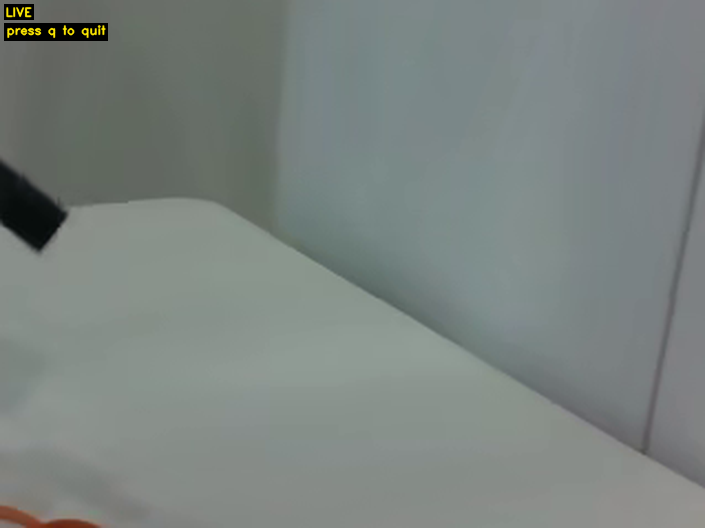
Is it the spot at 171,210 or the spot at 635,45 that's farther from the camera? the spot at 171,210
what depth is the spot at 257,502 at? 21.8 inches
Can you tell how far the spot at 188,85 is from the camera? 45.7 inches
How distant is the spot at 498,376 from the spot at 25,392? 9.7 inches
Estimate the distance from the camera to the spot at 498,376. 27.9 inches
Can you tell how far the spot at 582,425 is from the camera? 26.1 inches
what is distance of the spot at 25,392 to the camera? 24.6 inches
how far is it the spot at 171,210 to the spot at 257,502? 15.9 inches
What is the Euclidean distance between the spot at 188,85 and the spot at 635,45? 23.2 inches
